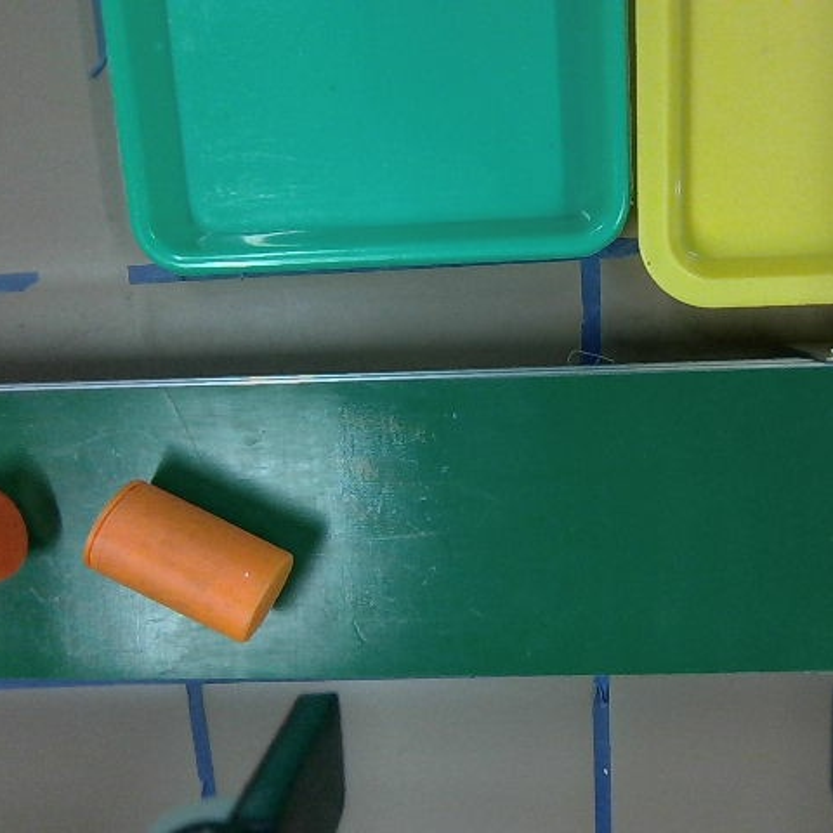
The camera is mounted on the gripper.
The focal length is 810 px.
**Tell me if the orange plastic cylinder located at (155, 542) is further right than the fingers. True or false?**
false

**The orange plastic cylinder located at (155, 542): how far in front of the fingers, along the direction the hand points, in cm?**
About 20.3 centimetres, forward only.

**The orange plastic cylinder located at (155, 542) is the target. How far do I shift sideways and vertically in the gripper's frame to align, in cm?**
Move the gripper 17.9 centimetres left and 2.2 centimetres down.

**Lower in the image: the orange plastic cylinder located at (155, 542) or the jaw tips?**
In the image, the jaw tips appear lower than the orange plastic cylinder located at (155, 542).

